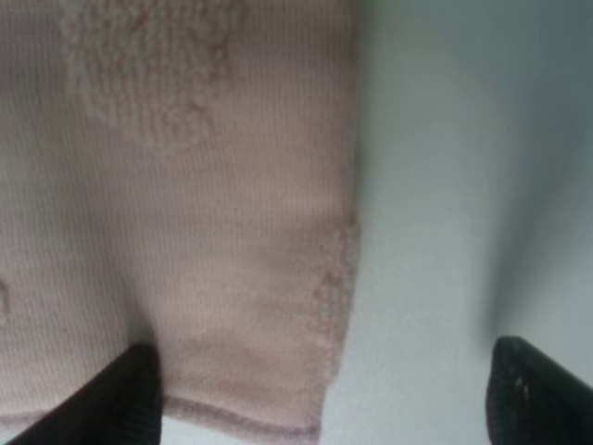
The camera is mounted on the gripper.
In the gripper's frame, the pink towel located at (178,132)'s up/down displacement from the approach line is 0.052 metres up.
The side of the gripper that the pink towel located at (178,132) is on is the left.
